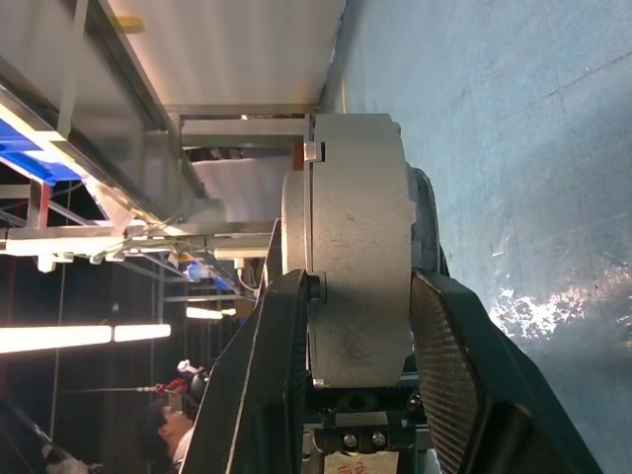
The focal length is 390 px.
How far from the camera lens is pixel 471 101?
0.261 meters

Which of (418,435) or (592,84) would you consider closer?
(418,435)

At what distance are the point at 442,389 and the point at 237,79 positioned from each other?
0.941 m

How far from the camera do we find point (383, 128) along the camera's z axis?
0.355 ft

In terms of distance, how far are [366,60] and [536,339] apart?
1.497 feet

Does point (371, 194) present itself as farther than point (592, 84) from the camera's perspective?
No

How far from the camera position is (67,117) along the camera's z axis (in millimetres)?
501

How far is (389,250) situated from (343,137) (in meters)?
0.033

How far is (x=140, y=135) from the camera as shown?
2.860ft

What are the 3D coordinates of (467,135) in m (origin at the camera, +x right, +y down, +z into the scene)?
(0.107, -0.071, 0.268)

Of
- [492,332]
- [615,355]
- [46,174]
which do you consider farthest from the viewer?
[46,174]

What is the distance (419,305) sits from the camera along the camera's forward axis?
8.8 cm

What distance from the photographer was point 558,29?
0.180m

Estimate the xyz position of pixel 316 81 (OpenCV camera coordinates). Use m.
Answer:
(0.010, -0.367, 0.911)

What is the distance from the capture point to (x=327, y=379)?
4.06 inches

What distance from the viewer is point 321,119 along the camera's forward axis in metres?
0.111

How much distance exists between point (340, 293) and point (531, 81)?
17.8 cm
